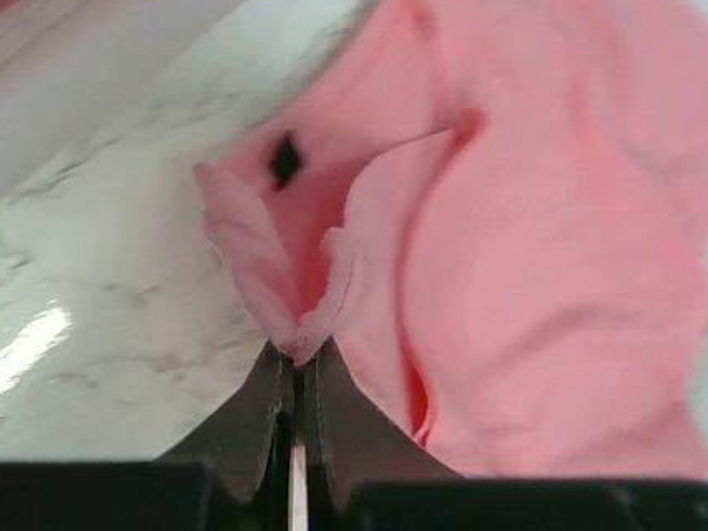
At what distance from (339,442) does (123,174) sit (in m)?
0.154

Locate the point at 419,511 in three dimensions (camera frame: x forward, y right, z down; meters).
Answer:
(0.033, 0.003, 0.012)

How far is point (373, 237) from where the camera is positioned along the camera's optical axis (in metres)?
0.263

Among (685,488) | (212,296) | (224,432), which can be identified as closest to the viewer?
(685,488)

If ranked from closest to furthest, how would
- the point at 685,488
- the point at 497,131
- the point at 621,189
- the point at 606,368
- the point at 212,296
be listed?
the point at 685,488 < the point at 212,296 < the point at 497,131 < the point at 621,189 < the point at 606,368

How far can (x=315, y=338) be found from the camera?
13.4cm

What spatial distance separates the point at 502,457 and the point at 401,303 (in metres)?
0.110

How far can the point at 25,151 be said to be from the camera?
97 millimetres

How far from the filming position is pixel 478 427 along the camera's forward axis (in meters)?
0.321

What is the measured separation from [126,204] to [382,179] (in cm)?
10.1

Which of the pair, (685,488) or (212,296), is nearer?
(685,488)

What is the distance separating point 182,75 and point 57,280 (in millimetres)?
79

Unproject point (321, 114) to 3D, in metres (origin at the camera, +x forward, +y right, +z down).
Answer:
(0.242, -0.012, -0.056)

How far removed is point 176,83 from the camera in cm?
21.2

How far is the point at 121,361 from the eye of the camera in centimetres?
22.4

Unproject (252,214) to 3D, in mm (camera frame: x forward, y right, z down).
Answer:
(201, -32, -16)

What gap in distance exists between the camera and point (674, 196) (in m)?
0.373

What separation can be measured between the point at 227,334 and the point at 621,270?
8.86 inches

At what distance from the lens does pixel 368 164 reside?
0.254 m

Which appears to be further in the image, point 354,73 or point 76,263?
point 354,73

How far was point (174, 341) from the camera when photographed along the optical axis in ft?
0.766

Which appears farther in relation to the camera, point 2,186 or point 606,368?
point 606,368

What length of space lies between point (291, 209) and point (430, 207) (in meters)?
0.068
